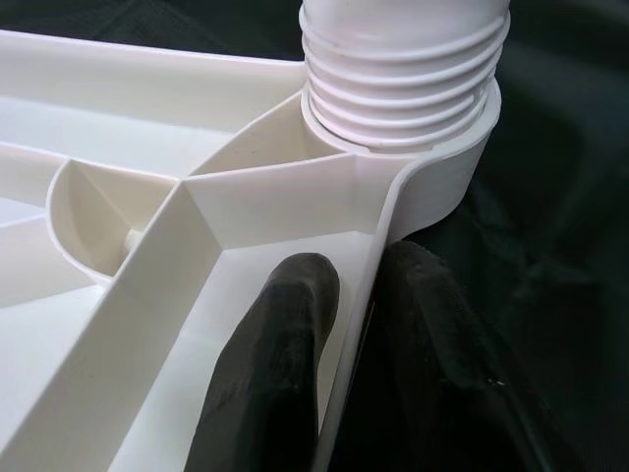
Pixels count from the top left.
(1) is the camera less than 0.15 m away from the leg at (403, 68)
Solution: Yes
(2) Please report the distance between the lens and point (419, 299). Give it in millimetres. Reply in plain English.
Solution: The depth of point (419, 299) is 70 mm.
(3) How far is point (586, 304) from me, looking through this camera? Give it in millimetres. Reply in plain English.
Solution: In camera coordinates, point (586, 304) has a depth of 108 mm.
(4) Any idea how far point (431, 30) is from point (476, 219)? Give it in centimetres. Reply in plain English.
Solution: The distance of point (431, 30) from point (476, 219) is about 6.3 cm.
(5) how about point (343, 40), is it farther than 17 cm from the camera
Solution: No
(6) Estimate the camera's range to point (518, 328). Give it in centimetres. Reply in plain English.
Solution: Point (518, 328) has a depth from the camera of 10.8 cm.
